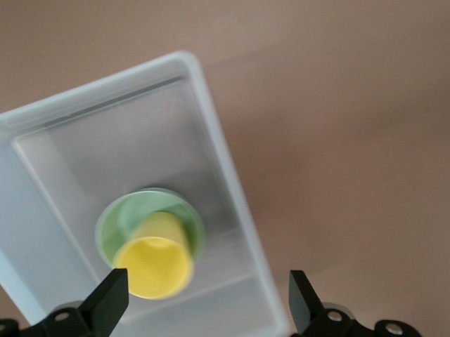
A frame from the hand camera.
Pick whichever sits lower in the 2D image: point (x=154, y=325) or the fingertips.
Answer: Point (x=154, y=325).
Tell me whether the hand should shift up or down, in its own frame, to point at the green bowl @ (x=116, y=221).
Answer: Down.
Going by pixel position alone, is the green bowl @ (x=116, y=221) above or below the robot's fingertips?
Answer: Above.
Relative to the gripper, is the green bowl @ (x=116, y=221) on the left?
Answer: Yes.
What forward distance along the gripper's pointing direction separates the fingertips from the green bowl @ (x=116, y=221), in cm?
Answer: 19.0 centimeters.
